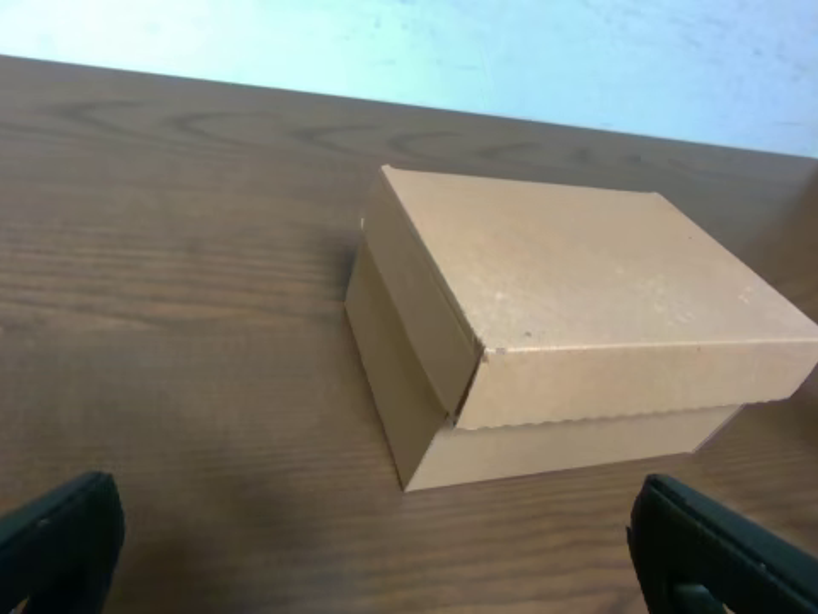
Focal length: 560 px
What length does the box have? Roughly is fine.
22 centimeters.
